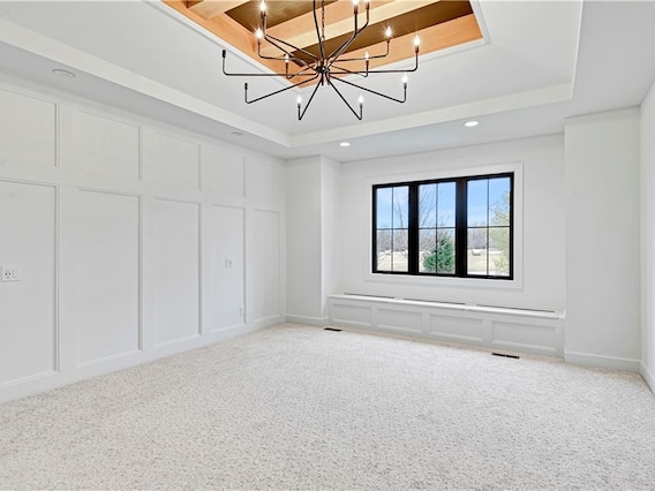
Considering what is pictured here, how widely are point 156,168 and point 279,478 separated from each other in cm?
327

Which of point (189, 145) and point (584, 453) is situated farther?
point (189, 145)

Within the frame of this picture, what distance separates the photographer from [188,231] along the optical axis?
4.37m

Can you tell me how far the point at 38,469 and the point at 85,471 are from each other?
27 cm

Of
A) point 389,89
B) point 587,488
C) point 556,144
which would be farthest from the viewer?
point 556,144

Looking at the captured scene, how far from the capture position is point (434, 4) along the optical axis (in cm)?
261

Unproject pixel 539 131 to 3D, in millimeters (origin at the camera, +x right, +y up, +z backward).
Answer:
(2431, 1304, -4258)

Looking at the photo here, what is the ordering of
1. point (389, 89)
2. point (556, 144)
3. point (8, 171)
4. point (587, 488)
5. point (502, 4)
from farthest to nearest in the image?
1. point (556, 144)
2. point (389, 89)
3. point (8, 171)
4. point (502, 4)
5. point (587, 488)

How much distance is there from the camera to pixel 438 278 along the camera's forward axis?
512cm

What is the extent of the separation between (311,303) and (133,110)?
3.30 metres

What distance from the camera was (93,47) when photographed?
2.85 metres

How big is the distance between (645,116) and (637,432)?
2609 mm

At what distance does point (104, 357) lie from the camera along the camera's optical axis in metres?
3.58

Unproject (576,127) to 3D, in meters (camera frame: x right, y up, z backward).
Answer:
(2.50, 1.19, -3.72)

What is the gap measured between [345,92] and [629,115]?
268 centimetres

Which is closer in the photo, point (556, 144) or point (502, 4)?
point (502, 4)

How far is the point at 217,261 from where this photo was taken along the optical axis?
4.72m

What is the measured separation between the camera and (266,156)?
215 inches

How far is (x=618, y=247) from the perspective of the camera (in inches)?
138

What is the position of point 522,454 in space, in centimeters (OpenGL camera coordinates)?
(114, -122, -216)

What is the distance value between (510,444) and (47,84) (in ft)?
14.1

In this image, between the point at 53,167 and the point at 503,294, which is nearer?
the point at 53,167

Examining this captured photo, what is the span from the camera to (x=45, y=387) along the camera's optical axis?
3.18 m
